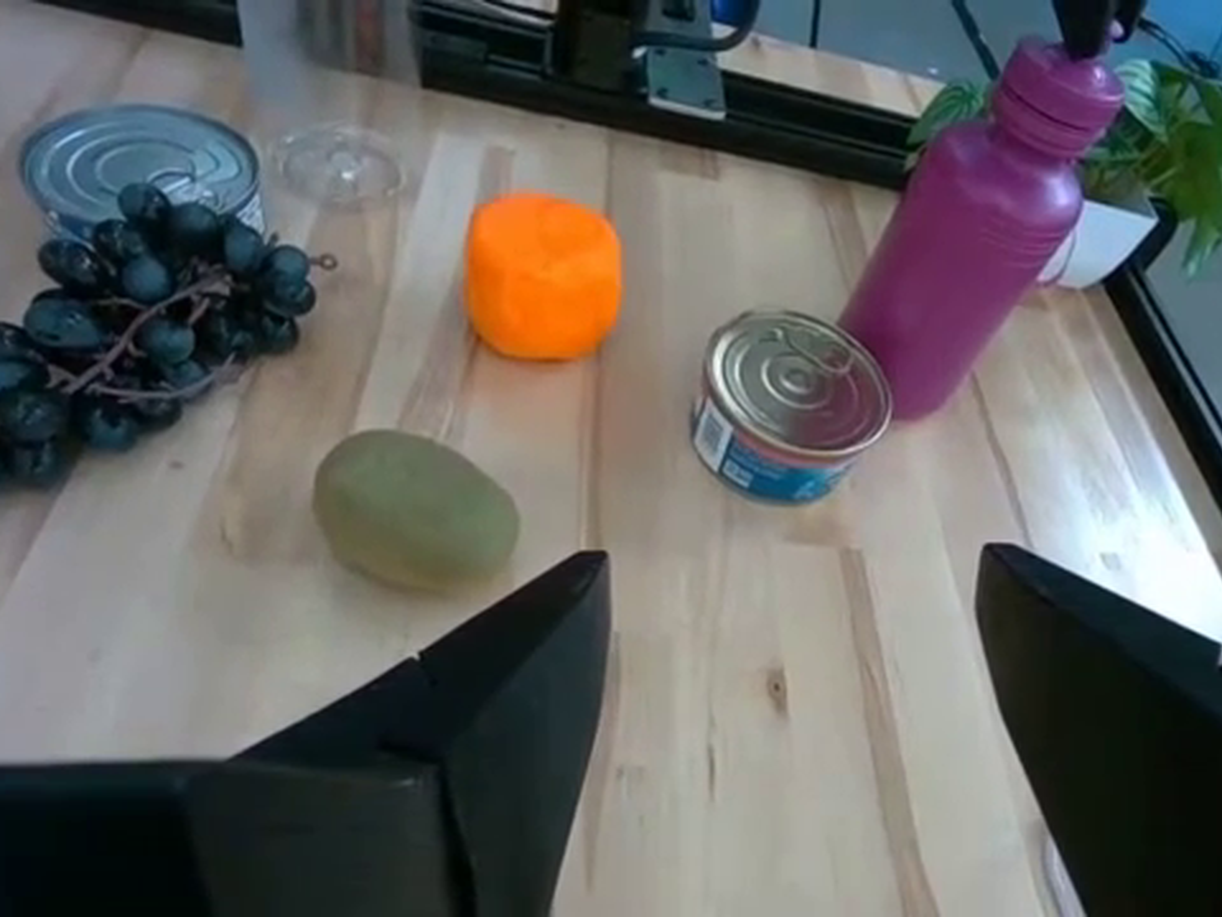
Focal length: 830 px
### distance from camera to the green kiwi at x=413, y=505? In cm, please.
27.7

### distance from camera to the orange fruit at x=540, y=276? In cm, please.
34.7

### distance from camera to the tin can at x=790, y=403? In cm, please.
35.8

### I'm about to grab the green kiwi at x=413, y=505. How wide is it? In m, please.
0.070

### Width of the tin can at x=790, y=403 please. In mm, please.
85

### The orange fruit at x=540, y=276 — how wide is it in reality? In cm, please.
6.7

